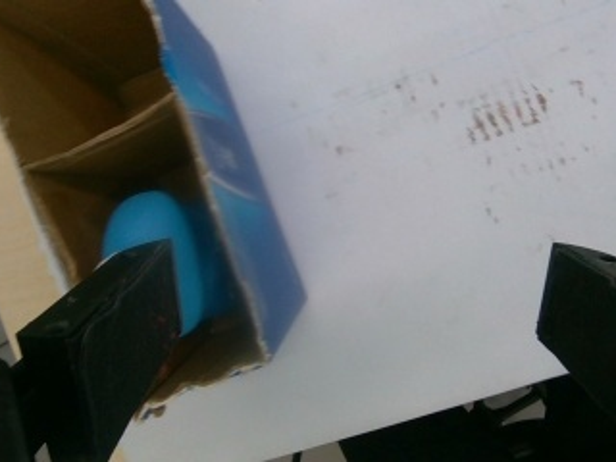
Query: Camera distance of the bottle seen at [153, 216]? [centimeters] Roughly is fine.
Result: 24
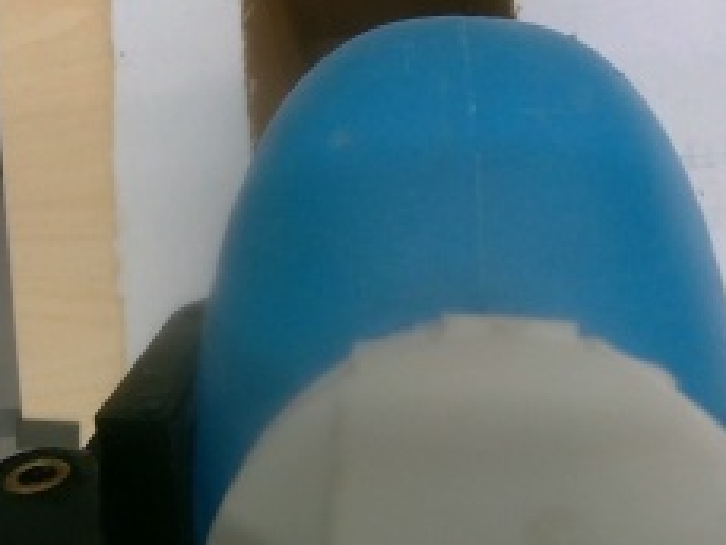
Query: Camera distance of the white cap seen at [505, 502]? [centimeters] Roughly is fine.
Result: 6
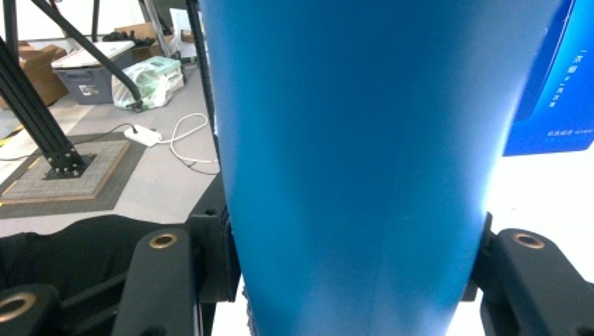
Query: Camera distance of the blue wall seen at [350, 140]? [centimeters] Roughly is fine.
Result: 4
